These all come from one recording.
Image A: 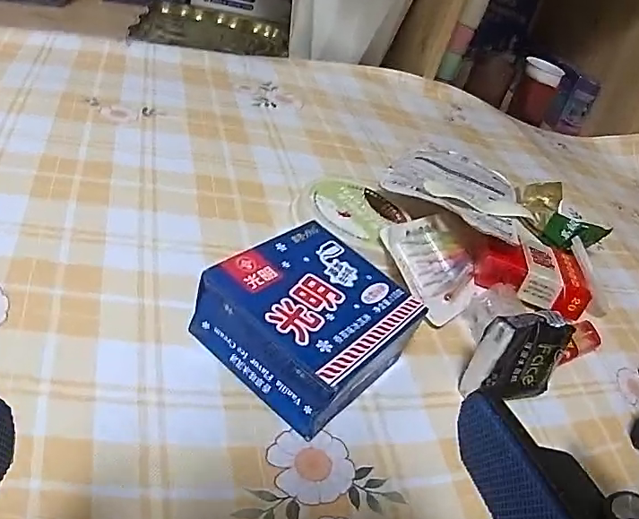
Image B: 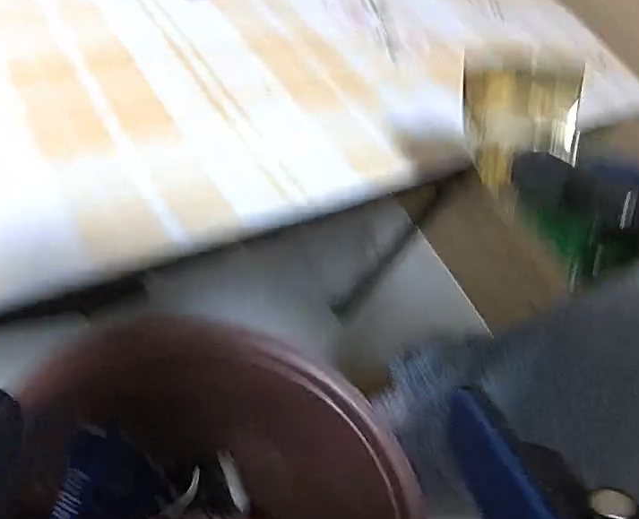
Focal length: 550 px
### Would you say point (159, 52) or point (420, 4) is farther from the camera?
Point (420, 4)

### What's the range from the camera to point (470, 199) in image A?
0.412 m

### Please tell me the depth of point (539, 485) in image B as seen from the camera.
0.082 m

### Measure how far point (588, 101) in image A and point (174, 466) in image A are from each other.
0.944 m

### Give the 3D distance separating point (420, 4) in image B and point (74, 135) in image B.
0.276 m

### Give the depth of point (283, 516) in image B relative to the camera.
0.413 m

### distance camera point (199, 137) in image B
0.178 m

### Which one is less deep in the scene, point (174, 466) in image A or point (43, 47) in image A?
Point (174, 466) in image A

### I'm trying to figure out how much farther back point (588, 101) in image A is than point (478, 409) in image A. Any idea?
0.775 m

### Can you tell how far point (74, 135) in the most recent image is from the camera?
0.155 m

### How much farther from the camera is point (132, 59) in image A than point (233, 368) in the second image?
0.151 m

